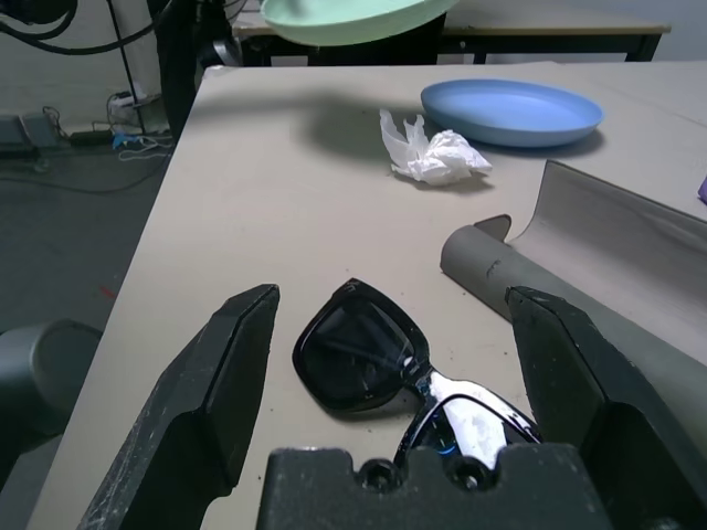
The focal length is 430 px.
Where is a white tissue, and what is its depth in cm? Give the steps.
Pixel: (443, 160)
Endpoints: (381, 130), (470, 174)
Size in the image = sqrt((470 - 381)^2 + (174 - 130)^2) = 99 px
True size ≈ 7.9 cm
Depth = focal length * true size / size in the image = 430 * 7.9 / 99 = 34.3 cm
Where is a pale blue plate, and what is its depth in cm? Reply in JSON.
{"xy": [492, 110], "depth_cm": 48.9}
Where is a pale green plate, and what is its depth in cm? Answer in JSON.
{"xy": [333, 27], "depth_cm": 31.9}
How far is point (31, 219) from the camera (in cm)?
174.3
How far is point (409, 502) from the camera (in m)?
0.053
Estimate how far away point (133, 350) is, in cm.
19.5
